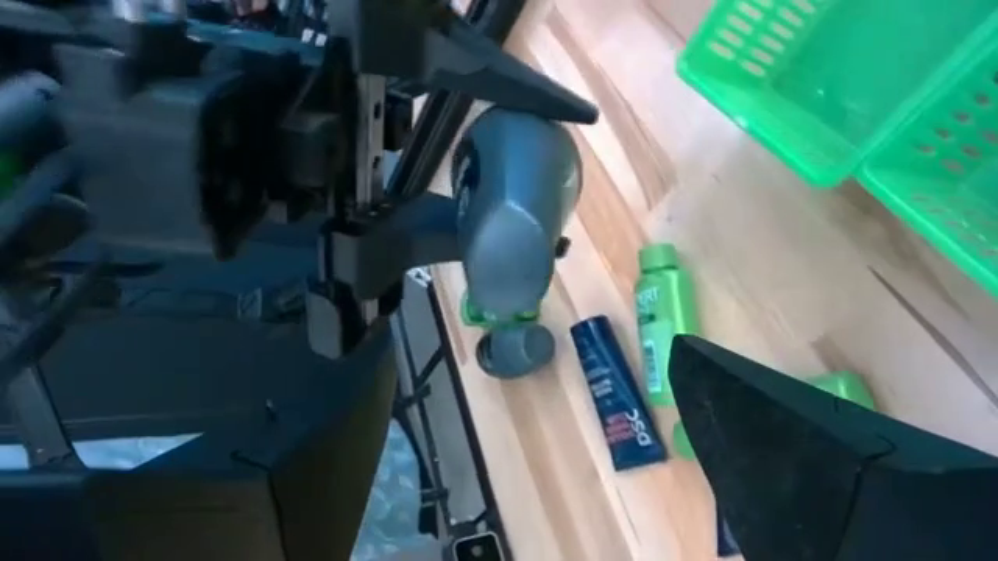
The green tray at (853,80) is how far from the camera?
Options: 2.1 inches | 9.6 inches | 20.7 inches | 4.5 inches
9.6 inches
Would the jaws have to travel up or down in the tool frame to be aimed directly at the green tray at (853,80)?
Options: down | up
up
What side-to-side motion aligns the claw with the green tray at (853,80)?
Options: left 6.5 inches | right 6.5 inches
right 6.5 inches
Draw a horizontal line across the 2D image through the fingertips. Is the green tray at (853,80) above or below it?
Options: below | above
above
